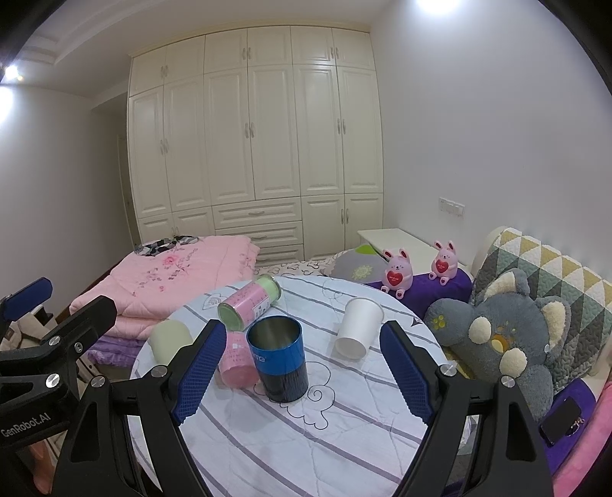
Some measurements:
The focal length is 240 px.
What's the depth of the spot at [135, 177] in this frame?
1.70 meters
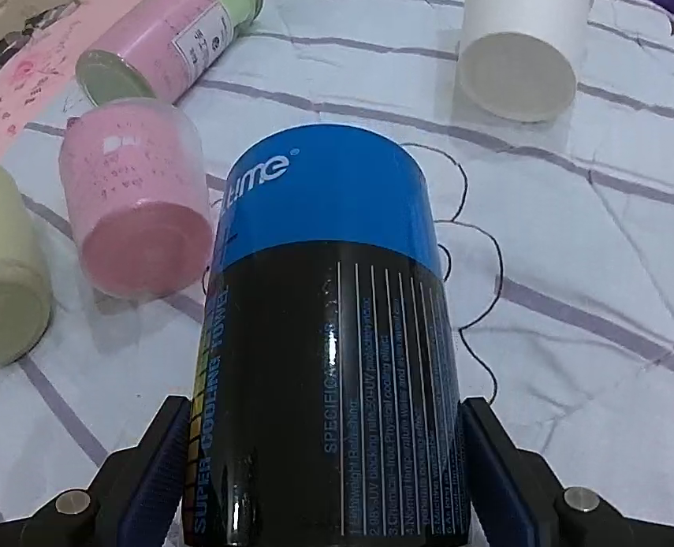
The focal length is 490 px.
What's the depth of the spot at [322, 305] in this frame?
0.10 meters
